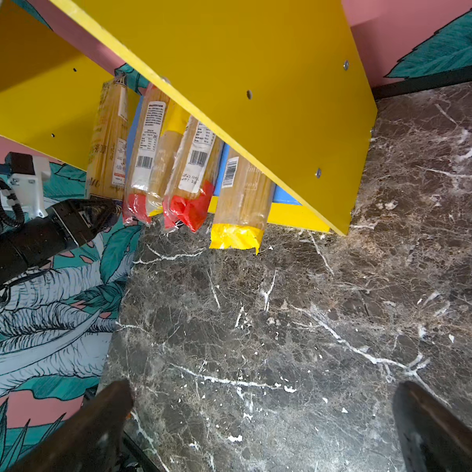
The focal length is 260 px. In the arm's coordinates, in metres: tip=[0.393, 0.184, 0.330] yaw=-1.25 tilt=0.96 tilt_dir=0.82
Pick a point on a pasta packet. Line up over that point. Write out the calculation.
Pasta packet: pixel (246, 192)
Where the gripper would land: (400, 358)
Error right in the picture: about -0.114 m
Error up in the picture: about 0.175 m
Picture right, in the arm's axes = (cos(yaw), sin(yaw)) = (cos(-1.25), sin(-1.25)) = (0.315, -0.949)
Picture up, in the arm's axes = (-sin(yaw), cos(yaw)) = (0.949, 0.315)
Move = error right * picture right + error up * picture up = -0.114 * (0.315, -0.949) + 0.175 * (0.949, 0.315) = (0.130, 0.163) m
Target = tip + move = (0.393, 0.184) + (0.130, 0.163) = (0.523, 0.347) m
Distance to move = sqrt(0.130^2 + 0.163^2) = 0.208 m
Lined up to begin with (within 0.02 m)? 0.208 >= 0.02, so no
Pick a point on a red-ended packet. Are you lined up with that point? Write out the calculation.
Red-ended packet: pixel (188, 195)
Where the gripper would land: (400, 358)
Error right in the picture: about -0.214 m
Error up in the picture: about 0.201 m
Picture right, in the arm's axes = (cos(yaw), sin(yaw)) = (cos(-1.25), sin(-1.25)) = (0.315, -0.949)
Picture up, in the arm's axes = (-sin(yaw), cos(yaw)) = (0.949, 0.315)
Move = error right * picture right + error up * picture up = -0.214 * (0.315, -0.949) + 0.201 * (0.949, 0.315) = (0.123, 0.266) m
Target = tip + move = (0.393, 0.184) + (0.123, 0.266) = (0.516, 0.450) m
Distance to move = sqrt(0.123^2 + 0.266^2) = 0.293 m
Lined up (within 0.02 m)? 0.293 >= 0.02, so no
